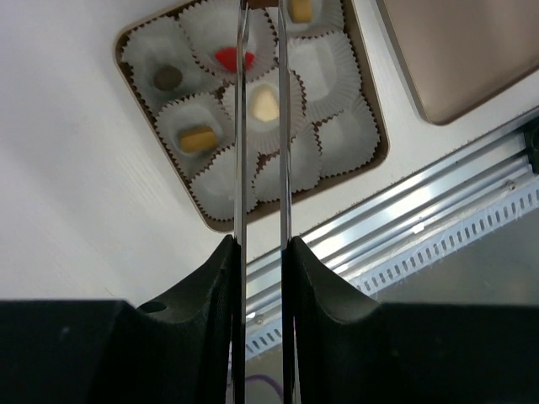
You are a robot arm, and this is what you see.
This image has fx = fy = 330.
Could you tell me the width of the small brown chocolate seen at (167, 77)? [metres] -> 0.024 metres.
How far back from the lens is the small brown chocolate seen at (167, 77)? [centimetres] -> 28.4 centimetres.
